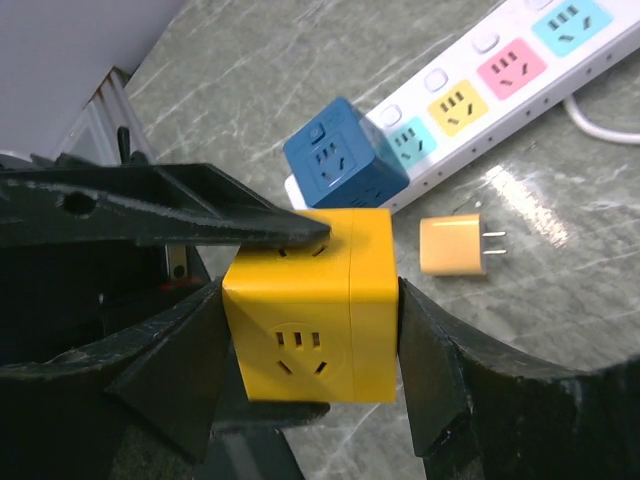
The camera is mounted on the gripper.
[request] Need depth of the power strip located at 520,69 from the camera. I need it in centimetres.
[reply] The range from the camera to the power strip located at 520,69 is 26.4 centimetres.
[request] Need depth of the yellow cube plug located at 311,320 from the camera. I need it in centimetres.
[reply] The range from the camera to the yellow cube plug located at 311,320 is 12.8 centimetres.
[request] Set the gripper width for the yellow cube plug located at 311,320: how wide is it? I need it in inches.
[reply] The width of the yellow cube plug located at 311,320 is 2.2 inches.
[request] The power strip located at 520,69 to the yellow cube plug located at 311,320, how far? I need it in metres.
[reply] The distance separating the power strip located at 520,69 and the yellow cube plug located at 311,320 is roughly 0.239 metres.
